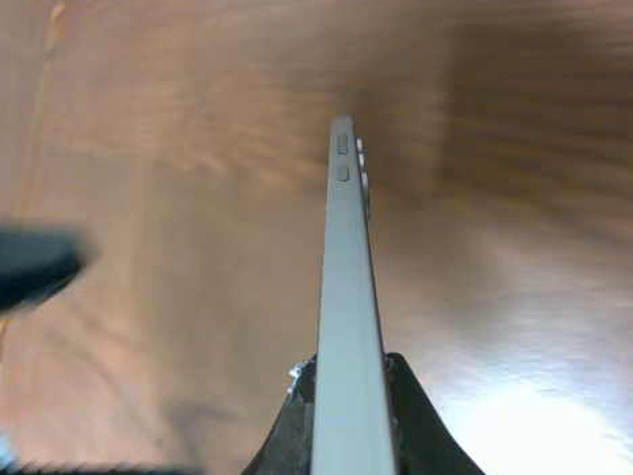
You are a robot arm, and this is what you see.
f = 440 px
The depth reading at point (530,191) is 0.207 m.
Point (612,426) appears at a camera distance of 0.177 m.
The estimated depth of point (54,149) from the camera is 0.643 m.
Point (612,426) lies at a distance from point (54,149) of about 0.712 m.
